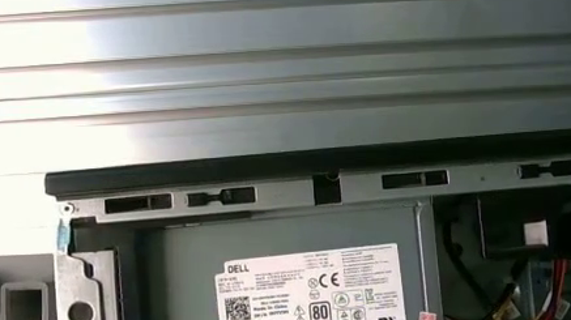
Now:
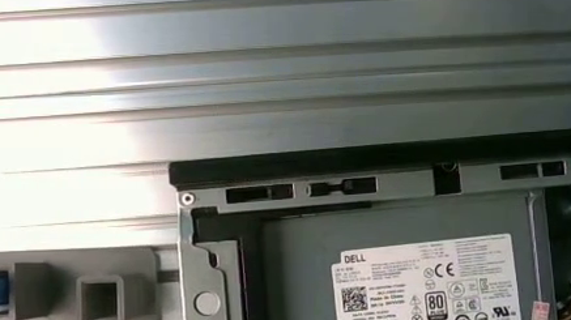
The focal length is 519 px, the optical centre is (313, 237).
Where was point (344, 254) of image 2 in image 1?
[227, 263]
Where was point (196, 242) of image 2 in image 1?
[72, 252]
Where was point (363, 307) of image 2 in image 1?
[247, 317]
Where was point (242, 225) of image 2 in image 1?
[120, 235]
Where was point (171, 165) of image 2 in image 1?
[47, 175]
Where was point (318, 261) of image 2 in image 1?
[201, 271]
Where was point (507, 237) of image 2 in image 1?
[394, 246]
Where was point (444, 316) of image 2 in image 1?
out of view
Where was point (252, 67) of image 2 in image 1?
[186, 73]
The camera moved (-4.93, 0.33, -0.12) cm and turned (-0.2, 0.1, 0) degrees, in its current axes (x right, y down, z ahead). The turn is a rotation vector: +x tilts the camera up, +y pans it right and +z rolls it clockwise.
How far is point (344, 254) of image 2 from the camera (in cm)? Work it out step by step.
Match in image 1: (227, 263)
Lens distortion: small
Without the rotation = (227, 263) rotated by (0.2, -0.1, 0) degrees = (226, 261)
Parallax in x = 226 - 344 = -118 px
Pixels from centre = 226 - 313 = -87 px
Depth = (focal length × move right - pixels from centre × move ahead) / parallax = (519 × (-4.93) - (-87) × (-0.12)) / (-118) = (-2558.67 - 10.44) / (-118) = -2569.11 / (-118) = 21.8 cm
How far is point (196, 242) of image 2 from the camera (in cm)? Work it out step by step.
Match in image 1: (72, 252)
Lens distortion: small
Without the rotation = (72, 252) rotated by (0.2, -0.1, 0) degrees = (71, 250)
Parallax in x = 71 - 196 = -125 px
Pixels from centre = 71 - 313 = -242 px
Depth = (focal length × move right - pixels from centre × move ahead) / parallax = (519 × (-4.93) - (-242) × (-0.12)) / (-125) = (-2558.67 - 29.04) / (-125) = -2587.71 / (-125) = 20.7 cm
